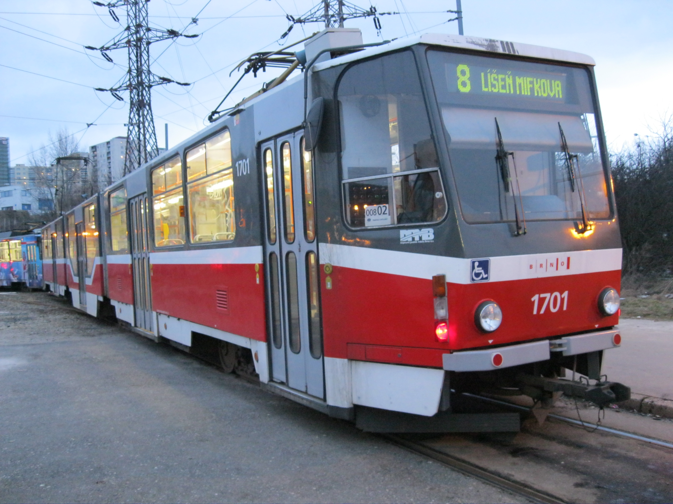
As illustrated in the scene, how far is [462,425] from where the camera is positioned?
477 cm

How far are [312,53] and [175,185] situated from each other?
12.8ft

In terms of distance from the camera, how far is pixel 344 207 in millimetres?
4988

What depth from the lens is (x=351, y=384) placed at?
4.98 meters

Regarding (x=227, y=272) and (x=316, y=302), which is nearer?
(x=316, y=302)

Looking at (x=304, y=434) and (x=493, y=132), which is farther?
(x=304, y=434)

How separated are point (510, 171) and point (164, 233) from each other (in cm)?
598

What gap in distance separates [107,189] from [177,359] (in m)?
4.85

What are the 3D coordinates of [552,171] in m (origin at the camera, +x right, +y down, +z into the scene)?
(1.74, -0.65, 4.94)

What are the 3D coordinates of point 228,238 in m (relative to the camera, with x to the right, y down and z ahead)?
(-1.22, -0.15, 6.89)

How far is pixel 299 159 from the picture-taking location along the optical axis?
18.0 feet

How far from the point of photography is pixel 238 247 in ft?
21.7

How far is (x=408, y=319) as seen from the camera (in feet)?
15.0

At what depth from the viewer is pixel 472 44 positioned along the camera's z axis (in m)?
4.70

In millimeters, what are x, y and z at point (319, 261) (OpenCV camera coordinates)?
(-149, 78, 5234)

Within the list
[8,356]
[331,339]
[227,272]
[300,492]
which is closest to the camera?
[300,492]

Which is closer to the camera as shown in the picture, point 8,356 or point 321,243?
point 321,243

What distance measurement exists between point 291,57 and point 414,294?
411 centimetres

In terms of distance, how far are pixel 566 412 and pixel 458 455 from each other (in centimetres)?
176

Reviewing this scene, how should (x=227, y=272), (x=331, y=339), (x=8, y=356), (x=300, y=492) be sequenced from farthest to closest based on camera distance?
(x=8, y=356) > (x=227, y=272) > (x=331, y=339) > (x=300, y=492)

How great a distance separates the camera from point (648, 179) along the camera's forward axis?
55.0 ft

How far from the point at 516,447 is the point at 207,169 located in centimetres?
473

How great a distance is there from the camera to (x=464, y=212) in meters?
4.41
